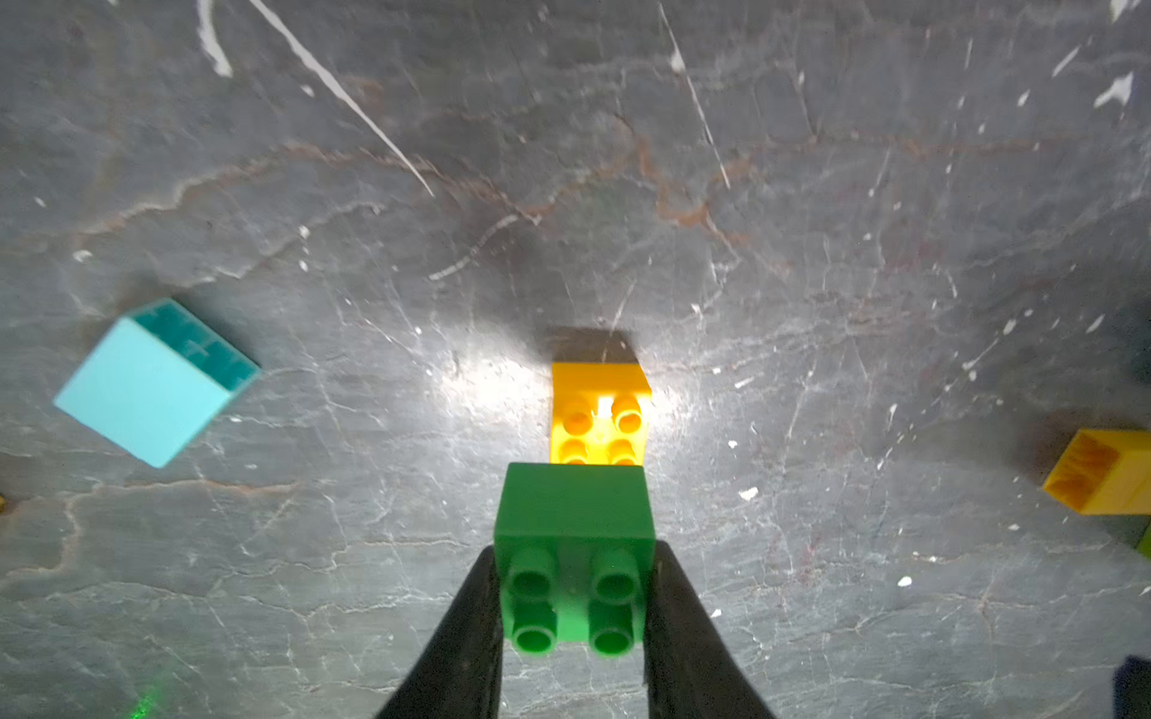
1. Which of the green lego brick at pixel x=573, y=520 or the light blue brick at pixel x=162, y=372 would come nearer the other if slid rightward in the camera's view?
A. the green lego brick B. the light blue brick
B.
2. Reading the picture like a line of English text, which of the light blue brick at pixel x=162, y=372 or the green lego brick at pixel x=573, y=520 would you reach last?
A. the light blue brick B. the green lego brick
B.
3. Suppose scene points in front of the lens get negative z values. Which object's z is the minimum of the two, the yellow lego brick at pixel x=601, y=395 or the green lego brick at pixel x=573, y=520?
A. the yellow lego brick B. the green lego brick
A.
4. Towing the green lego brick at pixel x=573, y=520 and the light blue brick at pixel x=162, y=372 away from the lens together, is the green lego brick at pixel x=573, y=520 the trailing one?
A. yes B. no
A.
